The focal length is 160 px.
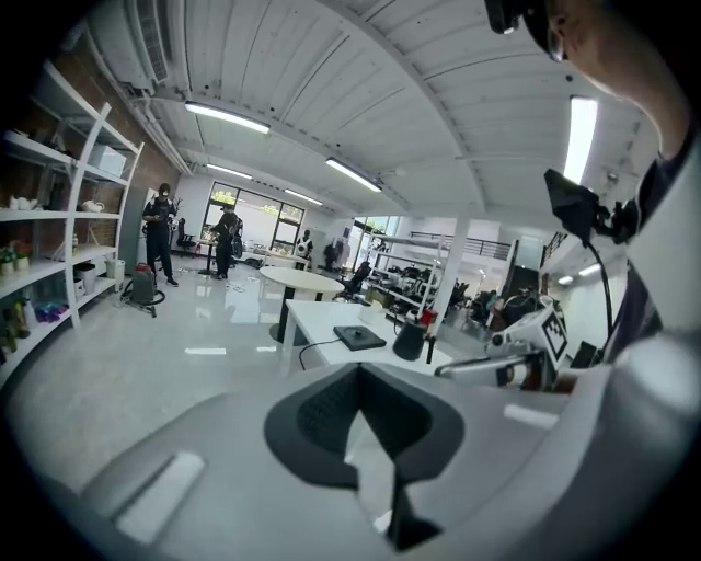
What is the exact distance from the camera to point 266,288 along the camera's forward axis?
3.423 m

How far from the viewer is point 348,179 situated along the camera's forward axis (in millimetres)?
3416

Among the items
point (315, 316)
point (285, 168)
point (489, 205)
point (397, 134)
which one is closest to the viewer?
point (315, 316)

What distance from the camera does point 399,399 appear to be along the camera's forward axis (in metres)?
0.062

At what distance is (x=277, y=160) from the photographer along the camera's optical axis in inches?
117.97

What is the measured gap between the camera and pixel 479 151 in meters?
1.451

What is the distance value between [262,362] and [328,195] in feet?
14.590

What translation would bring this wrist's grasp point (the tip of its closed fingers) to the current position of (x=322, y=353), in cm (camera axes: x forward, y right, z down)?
(43.7, -12.1, 20.3)

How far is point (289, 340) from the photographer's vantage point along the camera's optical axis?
1.010m

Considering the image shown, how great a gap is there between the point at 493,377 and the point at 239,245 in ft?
12.820

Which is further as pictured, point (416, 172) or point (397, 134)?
point (416, 172)

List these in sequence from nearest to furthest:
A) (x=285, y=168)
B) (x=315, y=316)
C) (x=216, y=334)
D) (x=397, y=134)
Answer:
(x=315, y=316), (x=216, y=334), (x=397, y=134), (x=285, y=168)

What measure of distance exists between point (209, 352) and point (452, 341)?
3849 millimetres

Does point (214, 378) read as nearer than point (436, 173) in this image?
Yes

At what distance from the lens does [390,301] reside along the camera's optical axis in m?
3.715

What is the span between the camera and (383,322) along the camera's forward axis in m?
1.002

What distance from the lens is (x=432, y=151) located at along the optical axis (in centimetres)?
184.3

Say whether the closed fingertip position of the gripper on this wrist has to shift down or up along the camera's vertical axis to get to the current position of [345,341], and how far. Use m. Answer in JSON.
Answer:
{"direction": "down", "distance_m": 0.194}

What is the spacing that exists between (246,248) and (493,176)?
6484mm

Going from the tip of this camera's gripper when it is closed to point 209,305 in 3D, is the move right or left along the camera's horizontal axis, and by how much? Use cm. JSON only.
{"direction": "left", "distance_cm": 209.5}

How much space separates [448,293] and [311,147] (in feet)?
11.767

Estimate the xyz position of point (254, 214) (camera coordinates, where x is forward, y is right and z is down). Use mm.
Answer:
(4709, -3263, -2163)

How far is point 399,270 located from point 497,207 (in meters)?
2.359

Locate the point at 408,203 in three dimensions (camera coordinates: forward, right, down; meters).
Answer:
(3.859, 1.347, -1.956)

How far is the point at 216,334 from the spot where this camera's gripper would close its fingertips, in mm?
2070

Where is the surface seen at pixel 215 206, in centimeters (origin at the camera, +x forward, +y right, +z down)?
(404.0, -438.9, -233.0)
